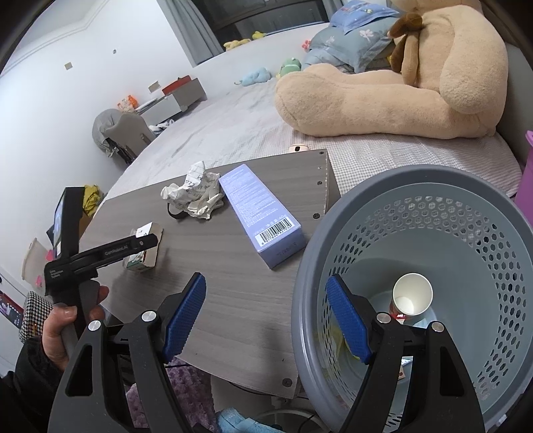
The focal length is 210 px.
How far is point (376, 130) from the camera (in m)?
0.42
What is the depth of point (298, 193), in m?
0.25
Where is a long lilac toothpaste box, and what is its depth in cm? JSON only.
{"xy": [276, 235], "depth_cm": 17.7}
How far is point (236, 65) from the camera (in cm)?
137.5
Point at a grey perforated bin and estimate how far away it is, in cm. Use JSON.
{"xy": [439, 223], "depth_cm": 19.0}
